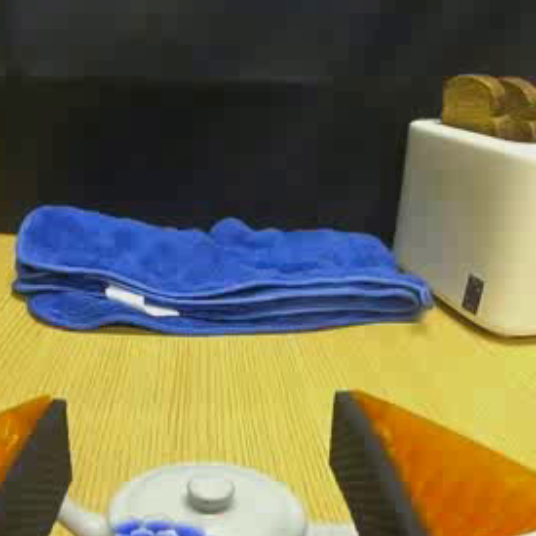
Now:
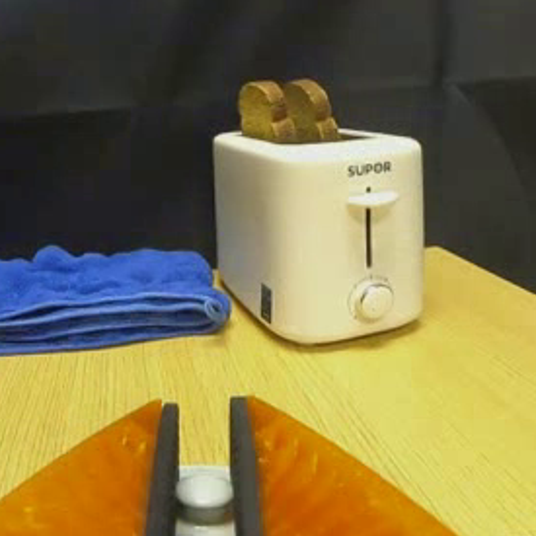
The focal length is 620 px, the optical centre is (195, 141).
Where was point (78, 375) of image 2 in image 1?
[297, 359]
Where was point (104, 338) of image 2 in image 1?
[309, 320]
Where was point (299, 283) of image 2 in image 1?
[515, 278]
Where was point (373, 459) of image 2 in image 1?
out of view
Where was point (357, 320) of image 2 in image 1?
out of view
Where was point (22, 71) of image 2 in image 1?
[223, 35]
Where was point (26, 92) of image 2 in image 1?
[224, 58]
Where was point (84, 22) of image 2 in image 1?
out of view
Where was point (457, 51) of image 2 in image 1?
out of view
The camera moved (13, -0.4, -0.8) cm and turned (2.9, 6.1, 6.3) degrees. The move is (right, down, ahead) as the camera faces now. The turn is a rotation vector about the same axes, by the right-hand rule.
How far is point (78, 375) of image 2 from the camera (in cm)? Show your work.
In image 1: (297, 359)
Lens distortion: too large to triangulate
Depth ≈ 40.0 cm
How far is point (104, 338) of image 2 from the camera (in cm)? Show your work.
In image 1: (309, 320)
Lens distortion: too large to triangulate
Depth ≈ 46.3 cm
